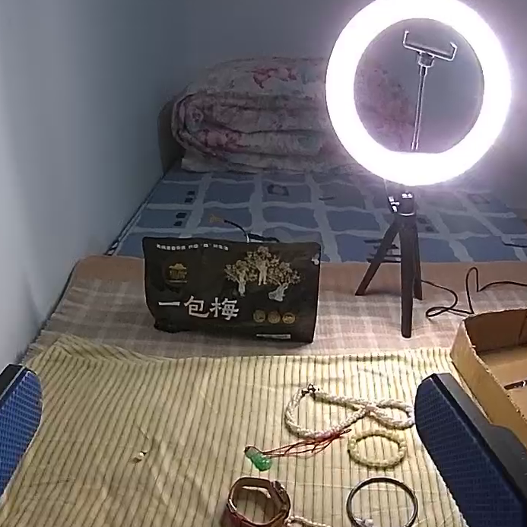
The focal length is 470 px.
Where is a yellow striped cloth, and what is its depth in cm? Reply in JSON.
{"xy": [109, 522], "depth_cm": 37.6}
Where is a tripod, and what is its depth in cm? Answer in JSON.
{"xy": [418, 96], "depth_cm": 55.4}
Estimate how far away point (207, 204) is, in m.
1.176
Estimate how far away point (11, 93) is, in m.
0.566
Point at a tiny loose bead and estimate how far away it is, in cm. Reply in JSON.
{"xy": [137, 455], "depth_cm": 45.0}
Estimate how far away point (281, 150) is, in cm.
137.4
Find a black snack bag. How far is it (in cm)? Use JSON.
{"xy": [232, 290], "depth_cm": 62.6}
